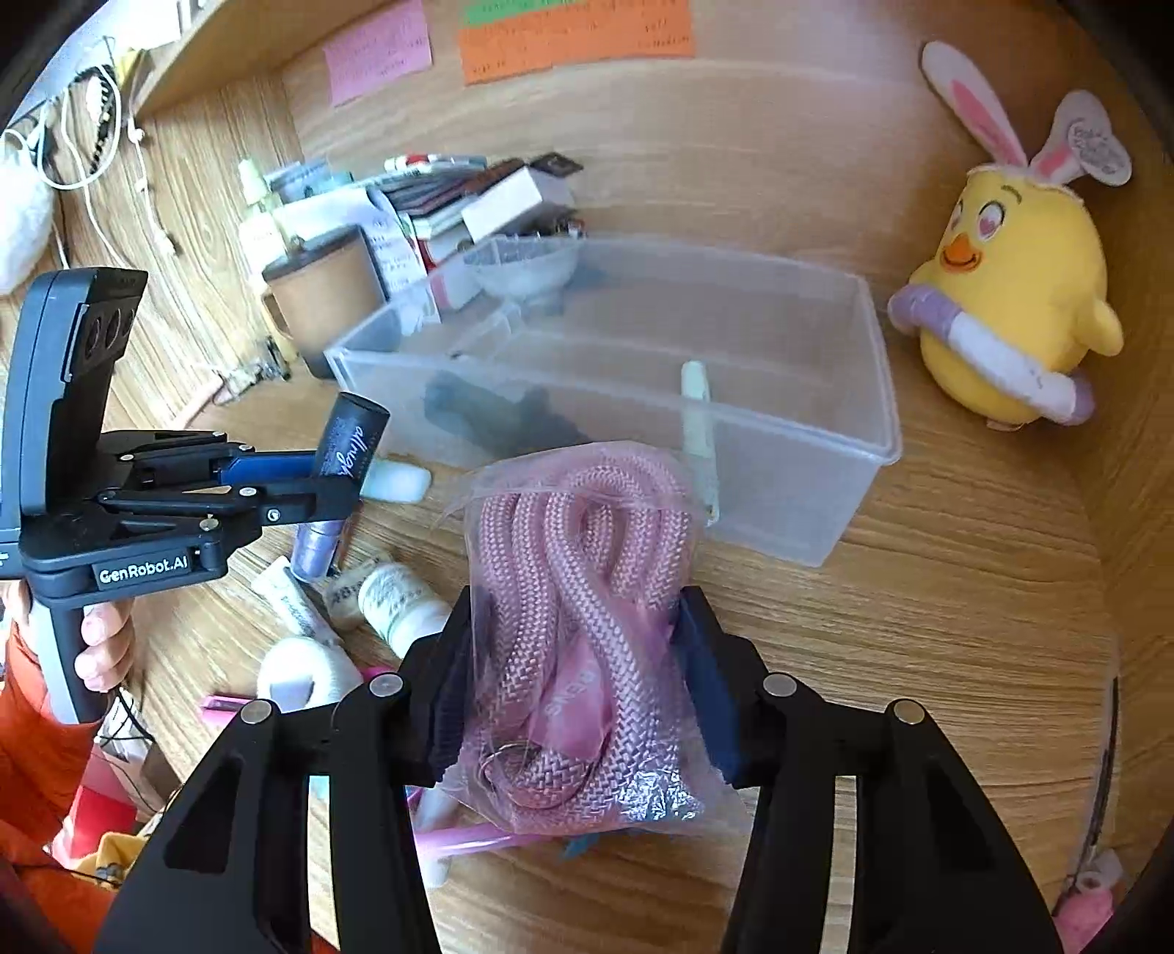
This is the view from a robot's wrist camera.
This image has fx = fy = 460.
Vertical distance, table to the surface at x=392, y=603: 2.8 cm
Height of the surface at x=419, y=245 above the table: 7.7 cm
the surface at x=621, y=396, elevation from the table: 7.2 cm
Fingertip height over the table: 4.4 cm
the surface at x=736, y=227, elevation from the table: 5.8 cm
